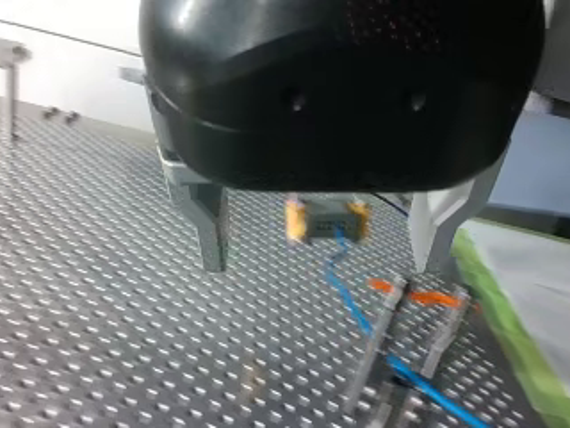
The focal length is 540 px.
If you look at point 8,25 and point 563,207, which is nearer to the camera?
point 563,207

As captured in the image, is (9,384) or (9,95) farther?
(9,95)

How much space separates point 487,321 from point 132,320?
34.3 cm

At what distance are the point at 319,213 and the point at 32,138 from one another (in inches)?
16.88

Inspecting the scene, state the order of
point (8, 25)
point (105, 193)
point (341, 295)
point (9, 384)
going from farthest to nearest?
point (8, 25), point (105, 193), point (341, 295), point (9, 384)

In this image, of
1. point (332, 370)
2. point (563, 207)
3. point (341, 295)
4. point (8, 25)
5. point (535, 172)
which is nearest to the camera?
point (332, 370)

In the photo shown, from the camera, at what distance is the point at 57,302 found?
393 mm

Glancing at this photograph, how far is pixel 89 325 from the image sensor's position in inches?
14.95

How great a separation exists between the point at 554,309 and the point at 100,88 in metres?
1.03

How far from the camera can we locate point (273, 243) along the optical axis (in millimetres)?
575

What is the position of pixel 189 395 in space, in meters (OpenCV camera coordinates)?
(-0.061, 0.115, 0.342)

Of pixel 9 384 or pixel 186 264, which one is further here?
pixel 186 264

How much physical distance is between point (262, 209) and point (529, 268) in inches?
14.33

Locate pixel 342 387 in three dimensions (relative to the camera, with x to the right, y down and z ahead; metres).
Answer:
(0.042, 0.125, 0.386)

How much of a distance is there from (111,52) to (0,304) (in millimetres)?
966

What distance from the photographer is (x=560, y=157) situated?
3.656ft

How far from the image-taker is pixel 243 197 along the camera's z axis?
0.67 m

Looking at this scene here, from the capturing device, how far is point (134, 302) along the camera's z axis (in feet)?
1.37

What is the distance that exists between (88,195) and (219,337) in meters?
0.26

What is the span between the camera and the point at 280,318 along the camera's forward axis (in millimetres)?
448

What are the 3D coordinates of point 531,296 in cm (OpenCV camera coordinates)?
(28.6, 9.6, 62.9)

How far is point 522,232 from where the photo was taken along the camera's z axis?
33.56 inches

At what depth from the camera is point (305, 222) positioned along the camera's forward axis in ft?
1.42
